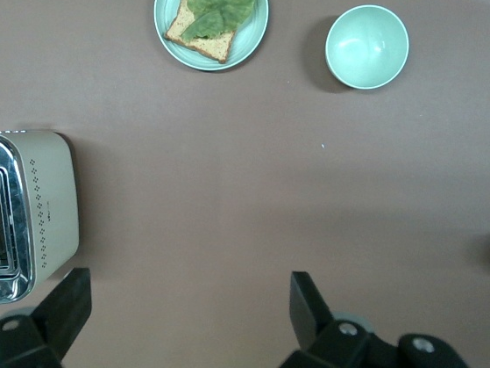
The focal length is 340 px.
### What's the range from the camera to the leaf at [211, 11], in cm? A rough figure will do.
58

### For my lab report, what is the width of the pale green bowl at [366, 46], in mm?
135

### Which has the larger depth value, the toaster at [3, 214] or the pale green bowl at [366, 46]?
pale green bowl

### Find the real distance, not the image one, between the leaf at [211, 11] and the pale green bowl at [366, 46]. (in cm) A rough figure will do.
28

